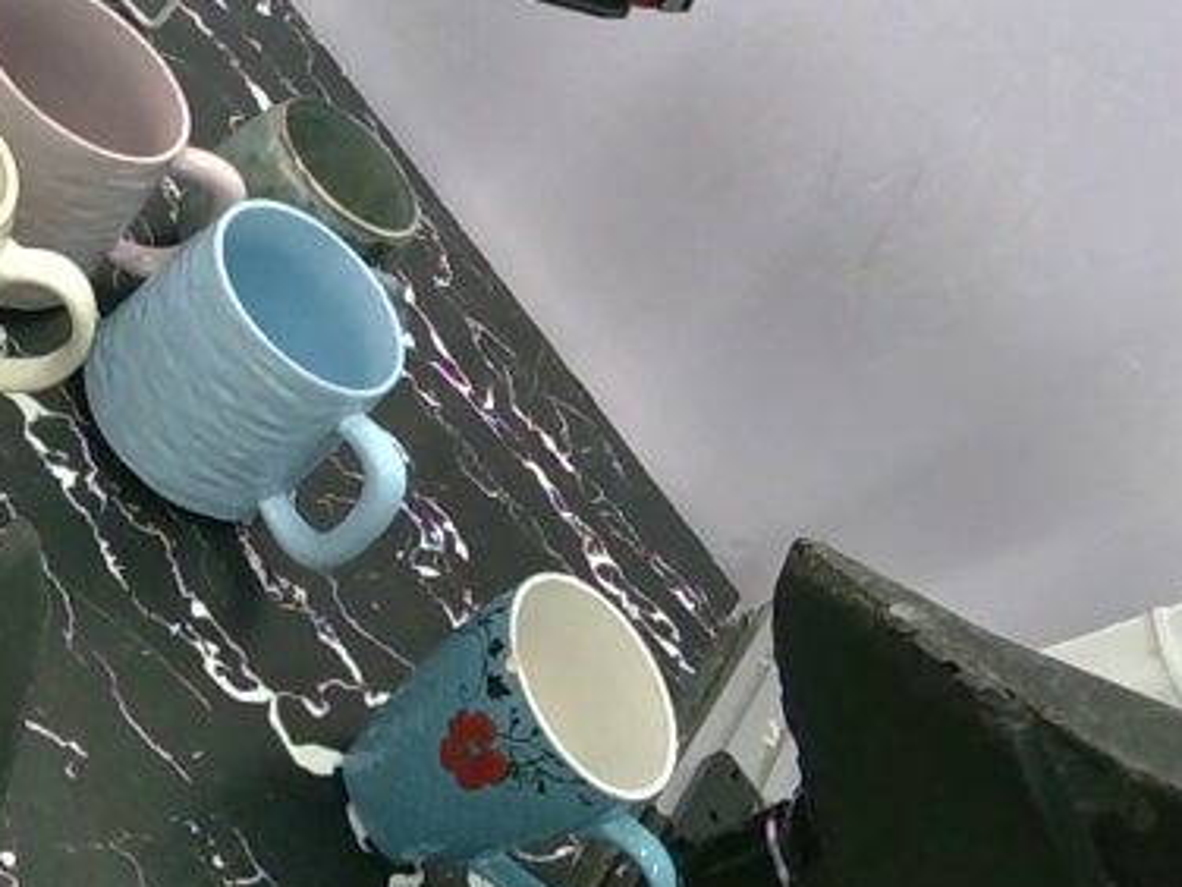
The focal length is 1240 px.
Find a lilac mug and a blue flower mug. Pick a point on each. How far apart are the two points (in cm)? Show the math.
Lilac mug: pixel (86, 193), depth: about 43.4 cm
Blue flower mug: pixel (526, 731), depth: about 38.4 cm
Gap in the image plane: about 23.2 cm
Depth gap = 43.4 - 38.4 = 5.0 cm
Total distance = sqrt(gap in the image plane^2 + depth gap^2) = sqrt(23.2^2 + 5.0^2) = 23.7 cm
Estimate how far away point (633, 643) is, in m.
0.45
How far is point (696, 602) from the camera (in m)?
0.72
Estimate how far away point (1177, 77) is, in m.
0.62
